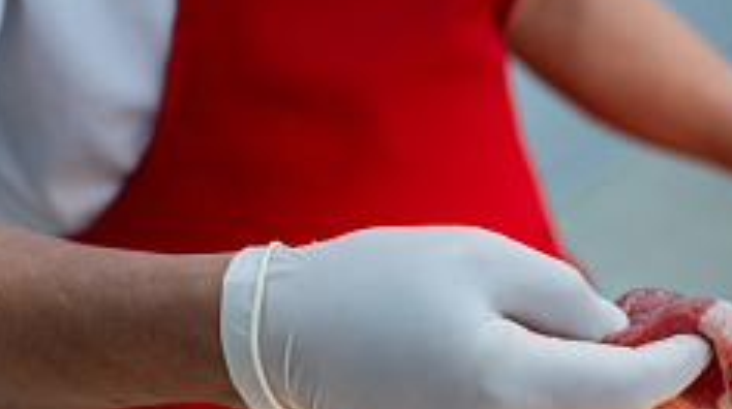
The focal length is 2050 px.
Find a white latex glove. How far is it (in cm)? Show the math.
Position in the image: (445, 351)
Edge pixels: (221, 308), (674, 395)
Size in the image = sqrt((674 - 221)^2 + (395 - 308)^2) = 461 px
Actual size ≈ 18.0 cm
Distance from the camera = focal length * actual size / size in the image = 2050 * 18.0 / 461 = 80.0 cm
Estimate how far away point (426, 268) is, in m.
0.80
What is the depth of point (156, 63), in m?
0.94
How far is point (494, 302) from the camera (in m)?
0.81
